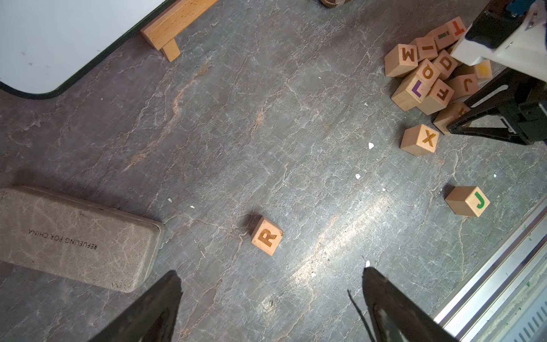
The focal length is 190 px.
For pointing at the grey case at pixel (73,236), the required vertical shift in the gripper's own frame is down.
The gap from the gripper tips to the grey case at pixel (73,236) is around 23.5 cm.
